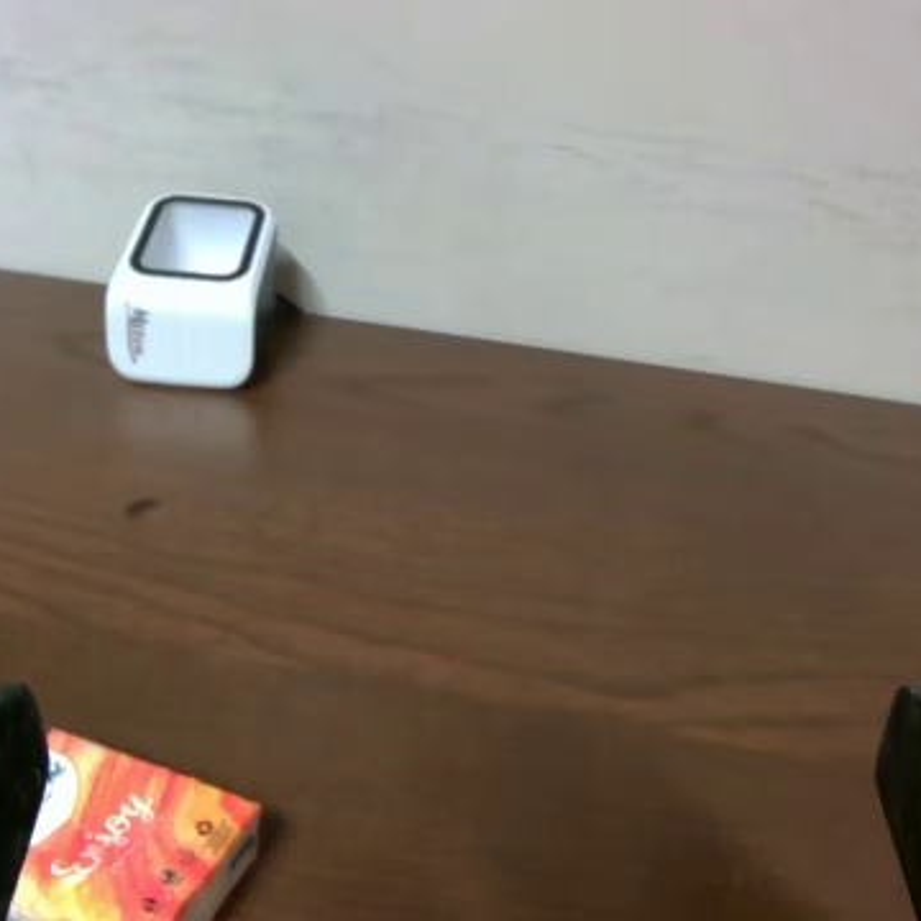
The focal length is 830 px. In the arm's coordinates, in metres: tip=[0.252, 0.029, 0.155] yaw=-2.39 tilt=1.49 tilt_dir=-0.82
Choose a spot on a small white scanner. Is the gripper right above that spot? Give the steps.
Small white scanner: at (190, 285)
Going straight down, the gripper lands: below the picture
Offset right in the picture ≈ -0.152 m
Offset up in the picture ≈ 0.403 m
Picture right, in the arm's axes = (cos(yaw), sin(yaw)) = (cos(-2.39), sin(-2.39)) = (-0.731, -0.683)
Picture up, in the arm's axes = (-sin(yaw), cos(yaw)) = (0.683, -0.731)
Move = offset right × picture right + offset up × picture up = -0.152 × (-0.731, -0.683) + 0.403 × (0.683, -0.731) = (0.386, -0.191) m
Target = tip + move = (0.252, 0.029) + (0.386, -0.191) = (0.638, -0.162) m
Distance to move = √(0.386² + (-0.191)²) = 0.431 m
Lined up (within 0.02 m)? 0.431 ≥ 0.02, so no
